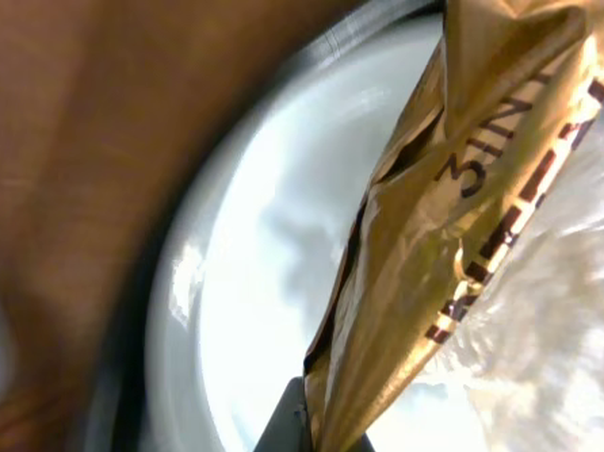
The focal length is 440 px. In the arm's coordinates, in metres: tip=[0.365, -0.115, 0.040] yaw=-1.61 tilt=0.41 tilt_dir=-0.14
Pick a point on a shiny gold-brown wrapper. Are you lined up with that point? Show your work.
Shiny gold-brown wrapper: pixel (530, 61)
Going straight down, the gripper lands at: (309, 342)
Offset right in the image ≈ 0.027 m
Offset up in the image ≈ 0.060 m
Image right, in the arm's axes = (cos(yaw), sin(yaw)) = (cos(-1.61), sin(-1.61)) = (-0.039, -0.999)
Image up, in the arm's axes = (-sin(yaw), cos(yaw)) = (0.999, -0.039)
Move = offset right · image right + offset up · image up = 0.027 · (-0.039, -0.999) + 0.060 · (0.999, -0.039) = (0.059, -0.029) m
New position = tip + move = (0.365, -0.115) + (0.059, -0.029) = (0.424, -0.144) m
Distance to move = √(0.059² + (-0.029)²) = 0.066 m
Lined up (within 0.02 m)? 0.066 ≥ 0.02, so no
